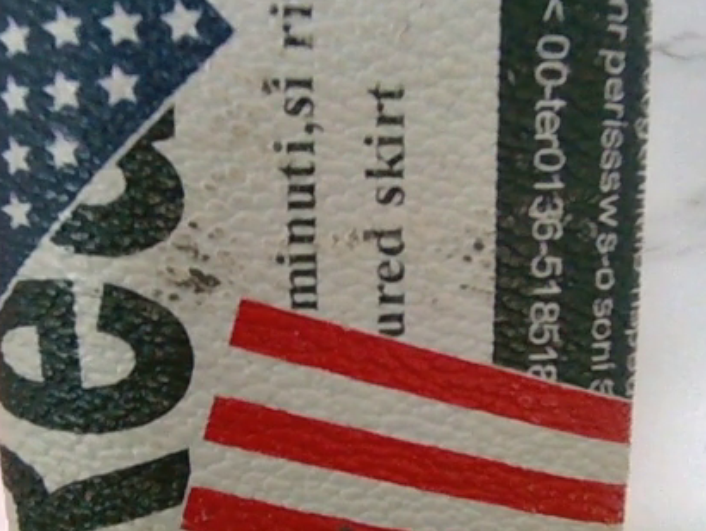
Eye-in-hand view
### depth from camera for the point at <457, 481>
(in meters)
0.062

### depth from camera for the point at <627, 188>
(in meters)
0.062

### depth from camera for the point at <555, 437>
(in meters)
0.063

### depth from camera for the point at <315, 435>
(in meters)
0.061

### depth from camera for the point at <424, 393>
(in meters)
0.062

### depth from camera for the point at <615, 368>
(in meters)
0.063

